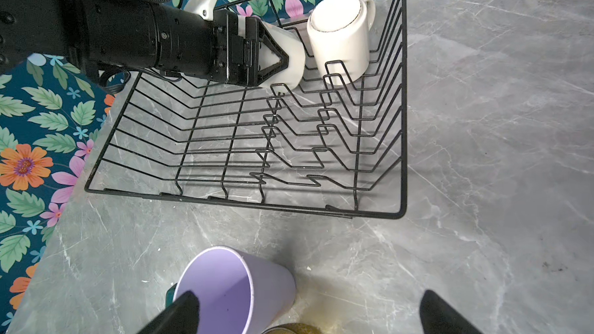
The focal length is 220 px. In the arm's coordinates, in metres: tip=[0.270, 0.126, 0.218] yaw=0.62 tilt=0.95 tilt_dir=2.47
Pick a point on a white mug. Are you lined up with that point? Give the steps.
White mug: at (339, 34)
Spot straight below the gripper: (363, 293)
Gap right in the picture ≈ 0.011 m (as if seen from straight overhead; perspective puts the point's pixel left of the landing spot)
Gap up in the picture ≈ 0.279 m
Picture right, in the arm's axes = (cos(yaw), sin(yaw)) = (cos(0.62), sin(0.62)) = (0.814, 0.581)
Picture up, in the arm's axes = (-sin(yaw), cos(yaw)) = (-0.581, 0.814)
Move = gap right × picture right + gap up × picture up = 0.011 × (0.814, 0.581) + 0.279 × (-0.581, 0.814) = (-0.153, 0.233) m
New position = tip + move = (0.270, 0.126) + (-0.153, 0.233) = (0.117, 0.359) m
Distance to move = √((-0.153)² + 0.233²) = 0.279 m
Lined up (within 0.02 m)? 0.279 ≥ 0.02, so no
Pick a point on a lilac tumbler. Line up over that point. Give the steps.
Lilac tumbler: at (228, 302)
Spot straight below the gripper: (363, 293)
Gap right in the picture ≈ -0.151 m
Gap up in the picture ≈ -0.012 m
Picture right, in the arm's axes = (cos(yaw), sin(yaw)) = (cos(0.62), sin(0.62)) = (0.814, 0.581)
Picture up, in the arm's axes = (-sin(yaw), cos(yaw)) = (-0.581, 0.814)
Move = gap right × picture right + gap up × picture up = -0.151 × (0.814, 0.581) + (-0.012) × (-0.581, 0.814) = (-0.116, -0.097) m
New position = tip + move = (0.270, 0.126) + (-0.116, -0.097) = (0.154, 0.029) m
Distance to move = √((-0.116)² + (-0.097)²) = 0.151 m
Lined up already (within 0.02 m)? 0.151 ≥ 0.02, so no
